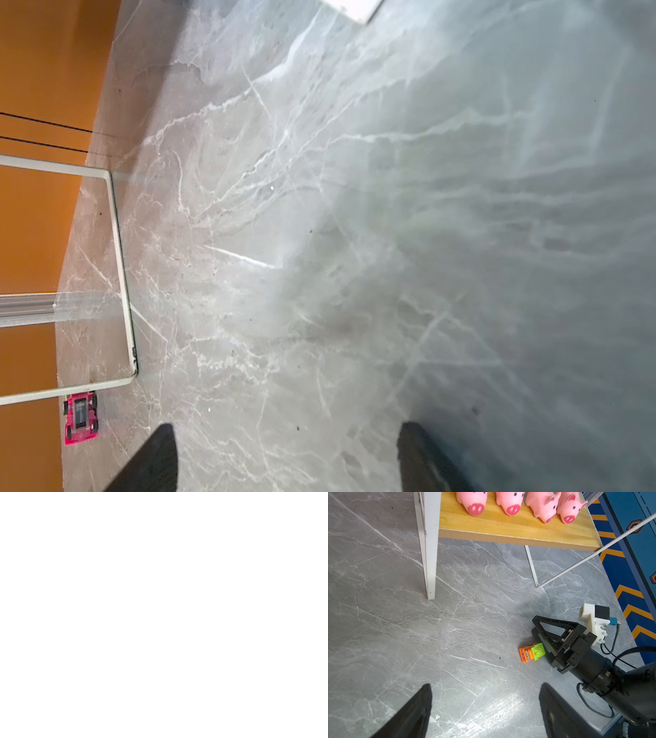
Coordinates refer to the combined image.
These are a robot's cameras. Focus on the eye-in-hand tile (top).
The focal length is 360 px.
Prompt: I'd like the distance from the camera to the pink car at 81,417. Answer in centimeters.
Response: The estimated depth of the pink car at 81,417 from the camera is 35.3 centimeters.

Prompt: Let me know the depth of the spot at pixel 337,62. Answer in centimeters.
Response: The distance from the camera to the spot at pixel 337,62 is 12.3 centimeters.

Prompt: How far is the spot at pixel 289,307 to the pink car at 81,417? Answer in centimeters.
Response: The distance separating the spot at pixel 289,307 and the pink car at 81,417 is roughly 35.7 centimeters.

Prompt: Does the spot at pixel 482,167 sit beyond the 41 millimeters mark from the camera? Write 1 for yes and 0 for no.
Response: 1

